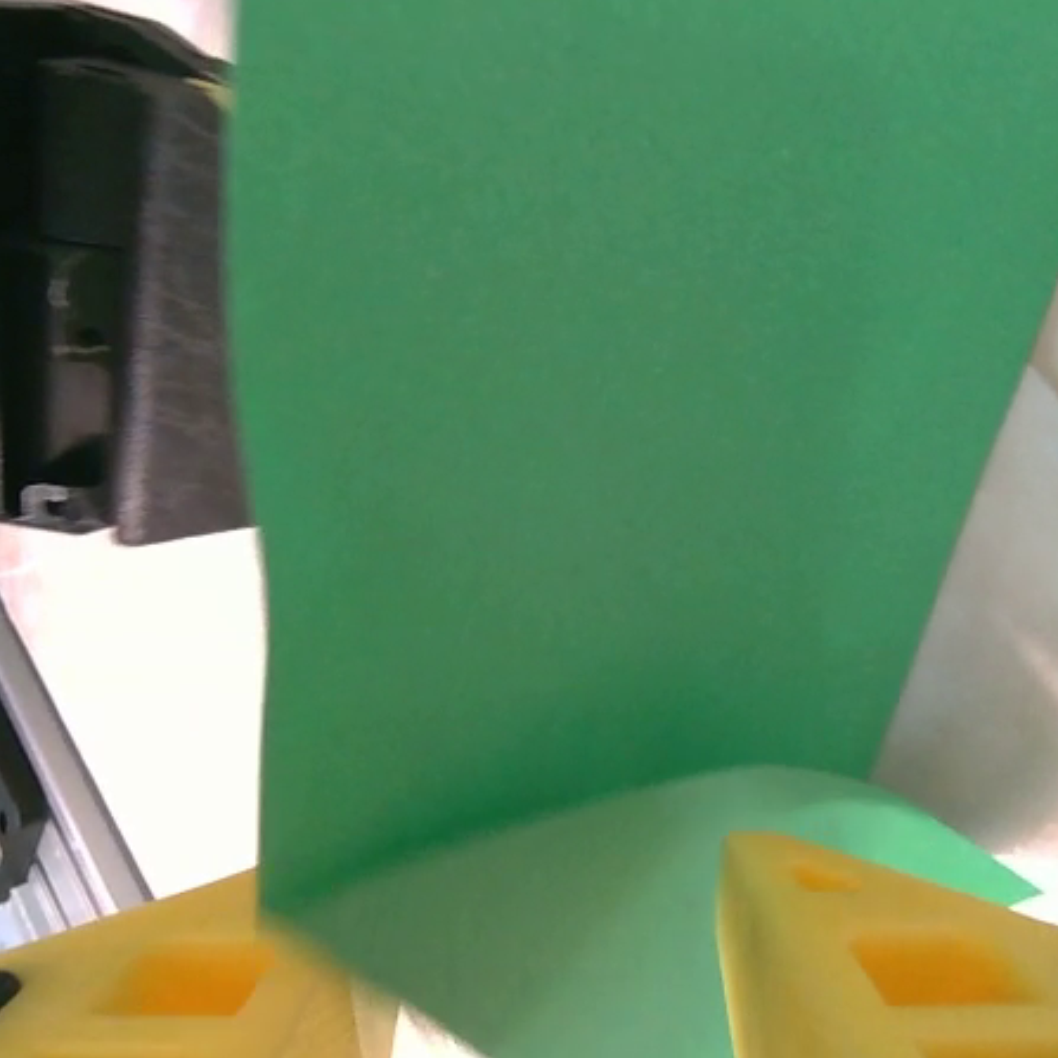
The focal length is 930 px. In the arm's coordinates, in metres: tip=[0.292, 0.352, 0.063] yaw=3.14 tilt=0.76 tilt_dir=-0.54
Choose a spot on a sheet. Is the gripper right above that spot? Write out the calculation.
Sheet: pixel (630, 372)
Spot straight below the gripper: (796, 742)
Gap right in the picture ~ 0.005 m (measured in the arm's xy plane; from this camera angle, the point appears left of the landing spot)
Gap up in the picture ~ 0.049 m
Picture right, in the arm's axes = (cos(yaw), sin(yaw)) = (cos(3.14), sin(3.14)) = (-1.000, 0.002)
Picture up, in the arm's axes = (-sin(yaw), cos(yaw)) = (-0.002, -1.000)
Move = gap right * picture right + gap up * picture up = 0.005 * (-1.000, 0.002) + 0.049 * (-0.002, -1.000) = (-0.005, -0.049) m
New position = tip + move = (0.292, 0.352) + (-0.005, -0.049) = (0.287, 0.303) m
Distance to move = sqrt((-0.005)**2 + (-0.049)**2) = 0.049 m
Lined up (within 0.02 m)? 0.049 >= 0.02, so no
